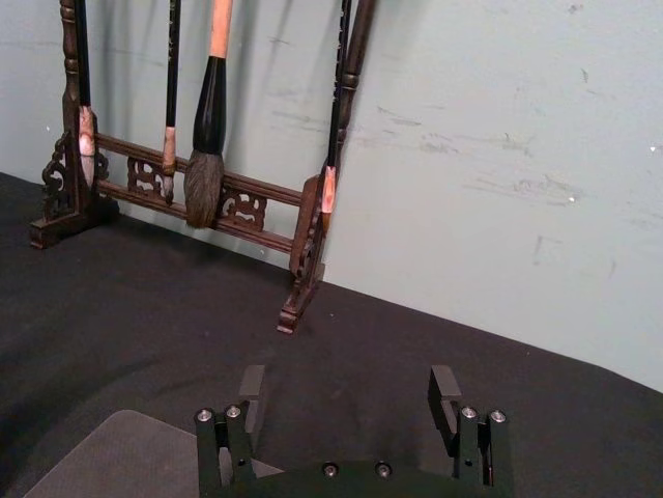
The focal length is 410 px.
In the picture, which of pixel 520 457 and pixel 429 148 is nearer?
pixel 520 457

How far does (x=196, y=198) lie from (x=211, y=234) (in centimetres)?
12.0

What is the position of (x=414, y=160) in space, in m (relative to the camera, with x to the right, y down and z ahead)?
(0.075, -0.078, 0.356)

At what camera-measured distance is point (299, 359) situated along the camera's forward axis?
31.7 centimetres

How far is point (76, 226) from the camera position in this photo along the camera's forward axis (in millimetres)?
408

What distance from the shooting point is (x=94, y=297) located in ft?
1.10

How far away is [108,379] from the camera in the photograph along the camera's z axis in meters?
0.27

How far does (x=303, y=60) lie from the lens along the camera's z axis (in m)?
0.35

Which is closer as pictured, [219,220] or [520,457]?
[520,457]

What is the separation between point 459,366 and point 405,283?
9.5cm

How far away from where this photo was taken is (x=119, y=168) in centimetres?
43.8

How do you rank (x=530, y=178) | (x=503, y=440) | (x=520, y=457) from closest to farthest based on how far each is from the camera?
(x=503, y=440) → (x=520, y=457) → (x=530, y=178)

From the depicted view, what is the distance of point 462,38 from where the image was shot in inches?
12.27

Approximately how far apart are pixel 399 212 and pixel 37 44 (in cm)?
42.3

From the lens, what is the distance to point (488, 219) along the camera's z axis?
358 mm

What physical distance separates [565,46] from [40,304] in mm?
441

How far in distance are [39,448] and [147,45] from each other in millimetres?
354

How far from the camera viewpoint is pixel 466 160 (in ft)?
1.13

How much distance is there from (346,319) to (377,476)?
0.28 m

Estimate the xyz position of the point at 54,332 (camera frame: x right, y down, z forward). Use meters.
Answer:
(-0.199, 0.060, 0.293)

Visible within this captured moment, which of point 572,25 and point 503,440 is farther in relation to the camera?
point 572,25

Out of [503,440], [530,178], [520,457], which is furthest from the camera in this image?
[530,178]

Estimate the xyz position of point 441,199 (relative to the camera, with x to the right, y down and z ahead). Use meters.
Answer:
(0.100, -0.044, 0.363)
